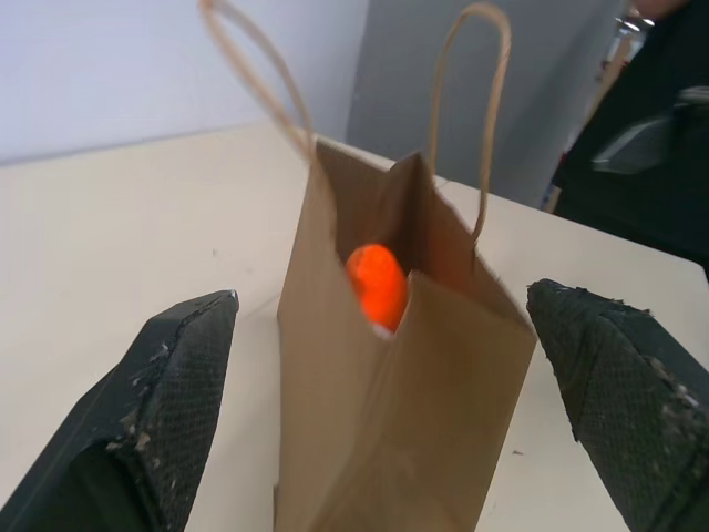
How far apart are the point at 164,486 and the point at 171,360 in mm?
18

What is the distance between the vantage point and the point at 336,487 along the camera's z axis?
0.482 feet

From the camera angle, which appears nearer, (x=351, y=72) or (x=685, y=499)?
(x=685, y=499)

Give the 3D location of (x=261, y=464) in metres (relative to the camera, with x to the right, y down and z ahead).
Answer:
(-0.057, 0.120, 0.266)

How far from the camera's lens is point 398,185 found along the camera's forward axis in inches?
10.54

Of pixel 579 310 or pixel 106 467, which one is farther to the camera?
pixel 579 310

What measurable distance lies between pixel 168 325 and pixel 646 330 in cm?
7.9

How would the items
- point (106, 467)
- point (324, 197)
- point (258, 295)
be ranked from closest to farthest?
point (106, 467)
point (324, 197)
point (258, 295)

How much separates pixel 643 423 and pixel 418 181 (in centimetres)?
21.2

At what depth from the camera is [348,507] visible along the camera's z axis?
0.147 meters

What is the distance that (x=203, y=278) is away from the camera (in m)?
0.404

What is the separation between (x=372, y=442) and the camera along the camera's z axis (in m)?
0.136

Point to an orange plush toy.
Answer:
[374,285]

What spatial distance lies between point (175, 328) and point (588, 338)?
2.83 inches

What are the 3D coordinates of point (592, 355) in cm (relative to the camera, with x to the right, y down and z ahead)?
(4.2, 1.5, 7.7)

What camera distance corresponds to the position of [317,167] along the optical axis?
262 mm

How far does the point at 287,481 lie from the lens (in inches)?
9.41

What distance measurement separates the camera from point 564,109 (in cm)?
89.2
